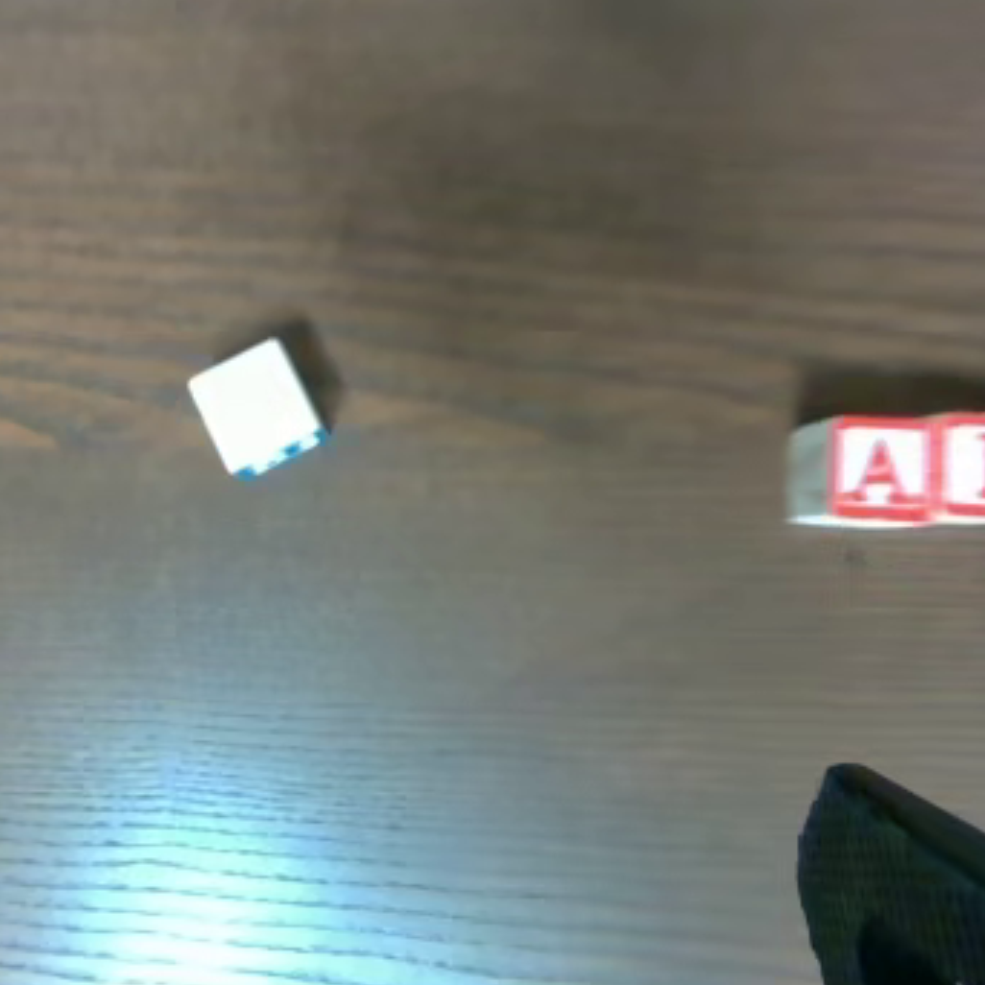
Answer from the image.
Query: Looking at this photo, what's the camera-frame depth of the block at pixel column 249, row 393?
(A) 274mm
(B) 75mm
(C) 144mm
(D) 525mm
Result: A
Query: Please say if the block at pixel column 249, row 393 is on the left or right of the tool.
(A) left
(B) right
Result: A
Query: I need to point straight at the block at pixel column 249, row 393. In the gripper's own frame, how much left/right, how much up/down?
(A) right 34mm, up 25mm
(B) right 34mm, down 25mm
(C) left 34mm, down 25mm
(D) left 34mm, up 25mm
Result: C
